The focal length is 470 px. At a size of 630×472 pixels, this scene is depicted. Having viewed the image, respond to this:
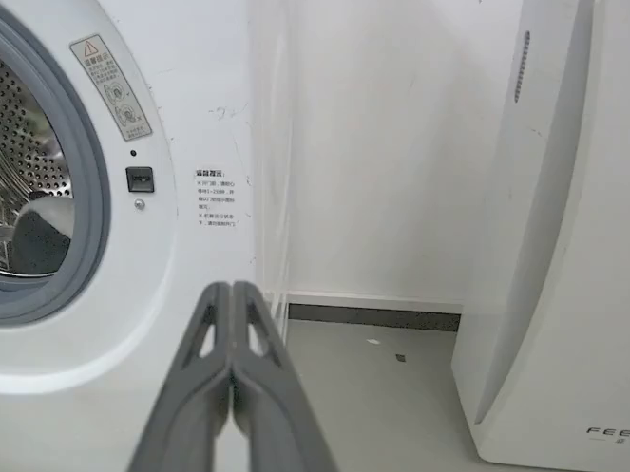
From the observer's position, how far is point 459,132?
86.1cm

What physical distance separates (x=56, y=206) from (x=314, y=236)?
50.0 centimetres

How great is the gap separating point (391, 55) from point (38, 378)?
71.3cm

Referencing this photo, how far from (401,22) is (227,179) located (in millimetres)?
565

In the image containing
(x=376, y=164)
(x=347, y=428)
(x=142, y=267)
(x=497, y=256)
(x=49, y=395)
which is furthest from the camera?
(x=376, y=164)

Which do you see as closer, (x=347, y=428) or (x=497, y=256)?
(x=497, y=256)

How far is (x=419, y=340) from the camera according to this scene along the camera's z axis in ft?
3.250

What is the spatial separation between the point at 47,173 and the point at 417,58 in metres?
0.606

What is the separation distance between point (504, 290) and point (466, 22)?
1.401 feet

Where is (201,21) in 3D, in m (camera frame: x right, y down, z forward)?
(-0.076, -0.144, 0.313)

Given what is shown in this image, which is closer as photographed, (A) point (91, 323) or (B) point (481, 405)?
(A) point (91, 323)

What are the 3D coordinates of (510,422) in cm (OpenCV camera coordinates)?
(26.0, 25.1, 66.7)

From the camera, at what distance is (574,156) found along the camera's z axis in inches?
21.45

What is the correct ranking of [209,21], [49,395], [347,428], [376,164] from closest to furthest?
[209,21], [49,395], [347,428], [376,164]

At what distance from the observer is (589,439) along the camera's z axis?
671mm

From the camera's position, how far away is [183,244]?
38.0cm

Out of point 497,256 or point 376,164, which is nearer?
point 497,256

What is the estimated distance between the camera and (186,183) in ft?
1.176

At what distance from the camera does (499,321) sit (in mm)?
657

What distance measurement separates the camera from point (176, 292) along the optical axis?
0.399m

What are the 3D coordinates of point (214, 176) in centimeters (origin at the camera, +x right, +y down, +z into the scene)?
(-7.7, -4.6, 35.6)

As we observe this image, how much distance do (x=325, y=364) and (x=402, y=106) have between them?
0.485 metres

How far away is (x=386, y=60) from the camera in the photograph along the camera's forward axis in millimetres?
820
